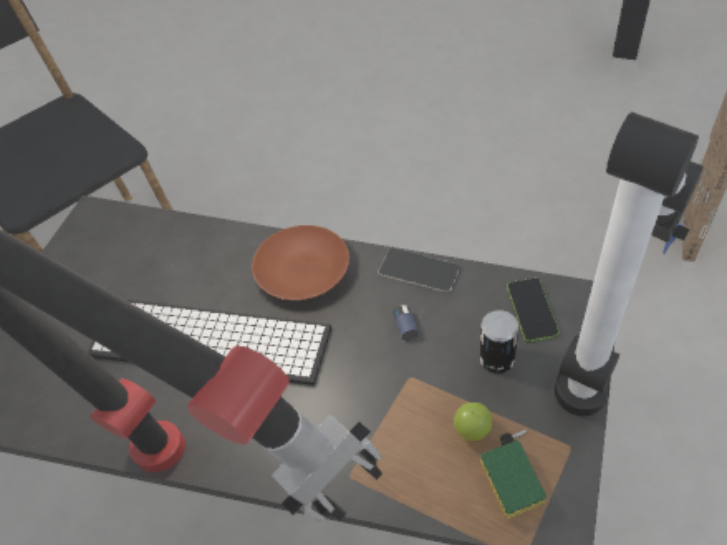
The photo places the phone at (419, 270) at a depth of 5 ft.
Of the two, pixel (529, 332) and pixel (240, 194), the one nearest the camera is pixel (529, 332).
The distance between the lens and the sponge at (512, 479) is 4 ft.
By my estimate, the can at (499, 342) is 4 ft from the camera.
